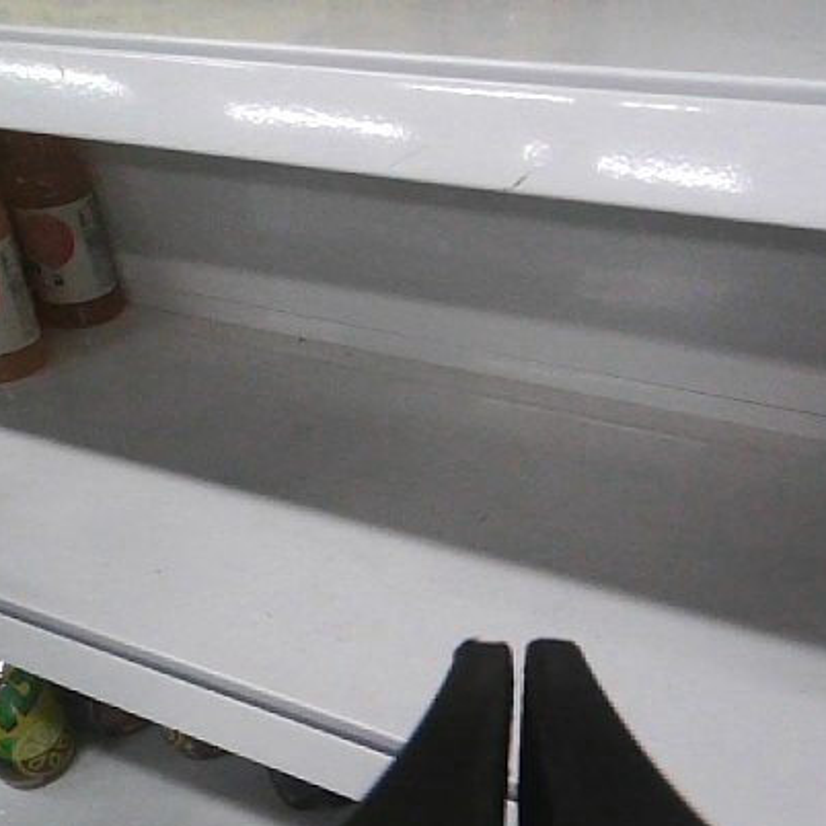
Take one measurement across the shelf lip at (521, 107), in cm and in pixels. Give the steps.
Actual span ≈ 3.5 cm
Edge pixels: (512, 192), (527, 61)
Span in the image = sqrt((527 - 512)^2 + (192 - 61)^2) = 132 px
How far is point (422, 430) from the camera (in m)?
0.71
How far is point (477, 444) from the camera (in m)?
0.69
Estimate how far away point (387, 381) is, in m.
0.77
